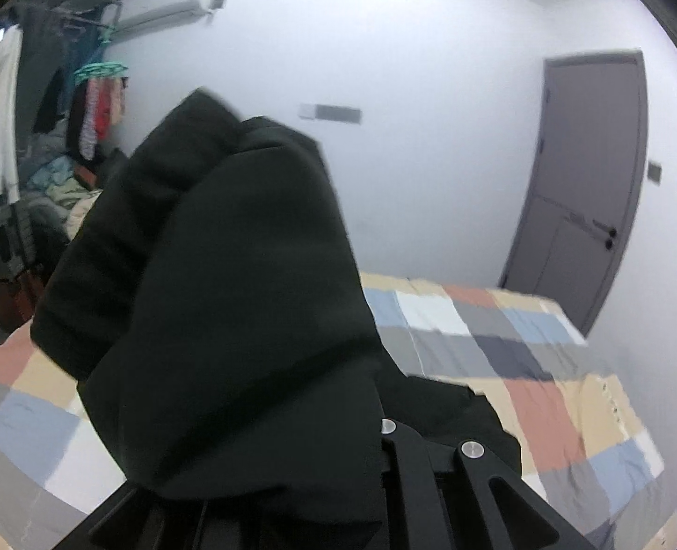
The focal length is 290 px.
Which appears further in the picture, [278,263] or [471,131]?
[471,131]

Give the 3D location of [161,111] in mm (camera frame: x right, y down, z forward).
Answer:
(-1053, -1029, 1311)

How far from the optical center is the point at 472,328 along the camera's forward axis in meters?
0.732

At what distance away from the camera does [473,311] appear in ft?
2.649

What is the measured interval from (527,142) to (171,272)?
2.185m

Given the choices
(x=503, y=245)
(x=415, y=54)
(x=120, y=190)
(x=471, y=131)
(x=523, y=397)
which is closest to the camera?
(x=120, y=190)

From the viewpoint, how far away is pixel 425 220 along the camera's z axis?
5.833ft

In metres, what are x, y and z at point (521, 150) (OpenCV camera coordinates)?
(1.254, -0.868, 1.553)

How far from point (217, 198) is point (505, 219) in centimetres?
211.6

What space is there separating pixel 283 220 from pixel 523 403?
65.1 cm

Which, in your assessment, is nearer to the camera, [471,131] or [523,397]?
[523,397]

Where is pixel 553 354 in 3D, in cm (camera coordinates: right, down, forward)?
(63.0, 21.7, 64.6)

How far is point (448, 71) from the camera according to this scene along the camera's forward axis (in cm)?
133.4

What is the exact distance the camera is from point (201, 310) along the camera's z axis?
7.9 cm

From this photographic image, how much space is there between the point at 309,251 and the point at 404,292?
780 millimetres

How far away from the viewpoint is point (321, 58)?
128.9cm

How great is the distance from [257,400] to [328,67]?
1737 mm

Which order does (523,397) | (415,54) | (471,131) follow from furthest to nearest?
(471,131)
(415,54)
(523,397)

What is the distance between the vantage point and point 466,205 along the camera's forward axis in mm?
1738

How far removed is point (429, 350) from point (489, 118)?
5.368 feet

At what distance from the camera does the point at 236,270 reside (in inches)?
3.50

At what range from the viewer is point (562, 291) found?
133.8 cm

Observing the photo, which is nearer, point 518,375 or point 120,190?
point 120,190
